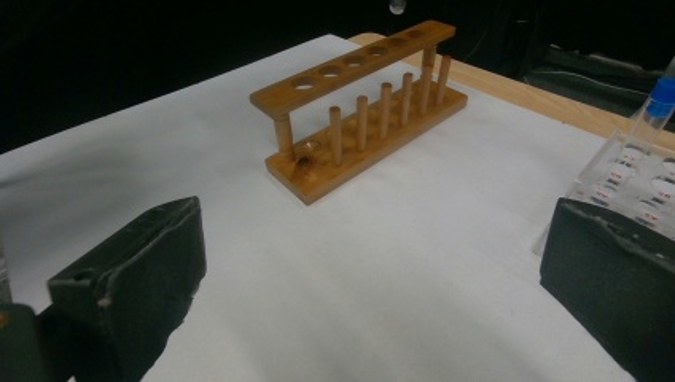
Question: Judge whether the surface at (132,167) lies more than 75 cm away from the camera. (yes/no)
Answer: no

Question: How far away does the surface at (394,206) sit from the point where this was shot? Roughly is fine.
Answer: Its depth is about 30 cm.

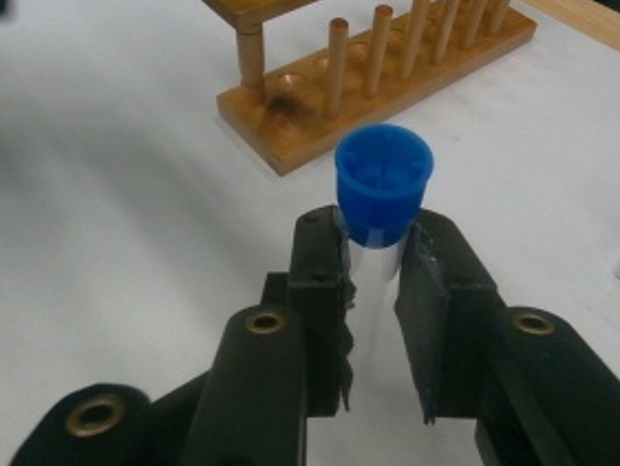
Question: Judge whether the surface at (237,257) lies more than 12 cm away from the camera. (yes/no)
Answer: yes

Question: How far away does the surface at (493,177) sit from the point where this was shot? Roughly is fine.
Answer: Its depth is about 28 cm.

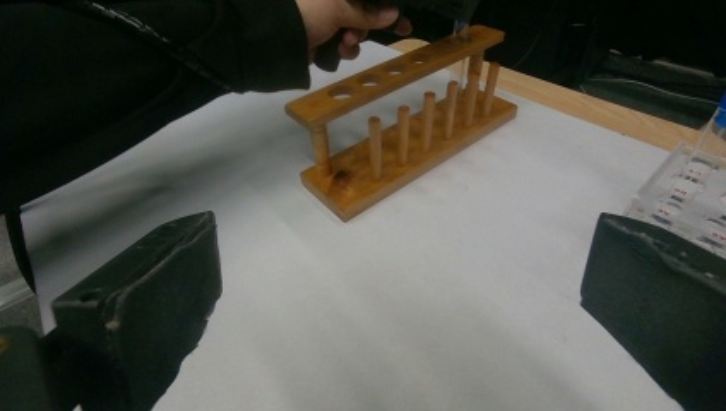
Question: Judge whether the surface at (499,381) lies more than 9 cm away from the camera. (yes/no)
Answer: yes

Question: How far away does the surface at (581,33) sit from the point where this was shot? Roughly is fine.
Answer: Its depth is about 144 cm.

